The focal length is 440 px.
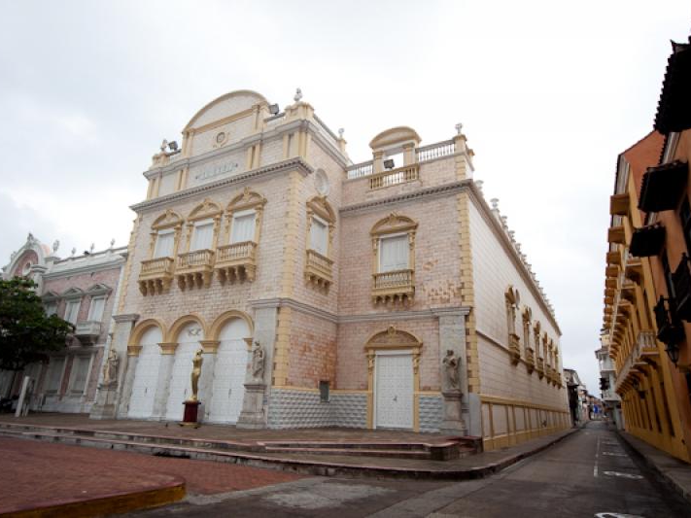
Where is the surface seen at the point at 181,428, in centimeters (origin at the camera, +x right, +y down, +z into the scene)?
(-591, 608, 1582)

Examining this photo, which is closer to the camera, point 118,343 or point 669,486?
point 669,486

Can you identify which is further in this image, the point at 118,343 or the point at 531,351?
the point at 531,351

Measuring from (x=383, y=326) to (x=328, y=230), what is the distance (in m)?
5.22

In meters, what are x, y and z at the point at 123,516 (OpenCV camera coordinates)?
(-2.69, 3.13, 5.34)

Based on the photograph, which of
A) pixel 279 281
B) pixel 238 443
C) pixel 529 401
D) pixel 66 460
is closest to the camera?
pixel 66 460

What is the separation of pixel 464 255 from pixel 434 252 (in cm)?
126

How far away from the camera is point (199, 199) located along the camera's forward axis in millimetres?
21929

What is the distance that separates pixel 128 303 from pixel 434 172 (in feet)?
53.6

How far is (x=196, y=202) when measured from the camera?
22.0 m

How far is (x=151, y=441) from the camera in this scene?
39.9 ft

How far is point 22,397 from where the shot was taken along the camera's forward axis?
2089 cm

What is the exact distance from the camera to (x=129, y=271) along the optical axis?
2308cm

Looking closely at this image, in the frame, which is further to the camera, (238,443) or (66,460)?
(238,443)

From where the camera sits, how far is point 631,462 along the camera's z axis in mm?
15678

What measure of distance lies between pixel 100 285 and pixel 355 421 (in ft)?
62.4

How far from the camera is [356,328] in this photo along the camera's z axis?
63.0 ft

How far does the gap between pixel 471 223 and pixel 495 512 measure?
13501 mm

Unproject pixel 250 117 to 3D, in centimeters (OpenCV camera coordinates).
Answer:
(-478, -713, 2207)

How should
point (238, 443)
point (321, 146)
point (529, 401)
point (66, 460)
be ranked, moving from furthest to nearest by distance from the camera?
point (529, 401) > point (321, 146) > point (238, 443) > point (66, 460)

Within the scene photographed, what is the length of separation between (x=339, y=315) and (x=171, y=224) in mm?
9820

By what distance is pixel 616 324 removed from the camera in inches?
1048

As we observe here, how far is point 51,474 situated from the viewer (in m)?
7.13
